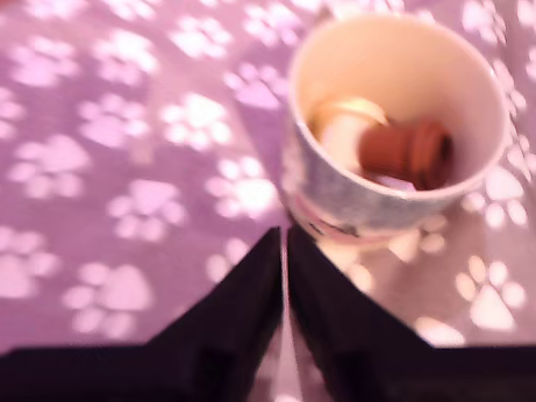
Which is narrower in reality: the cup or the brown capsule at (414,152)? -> The brown capsule
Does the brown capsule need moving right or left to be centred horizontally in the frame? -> Left
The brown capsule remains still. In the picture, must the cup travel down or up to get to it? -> Down
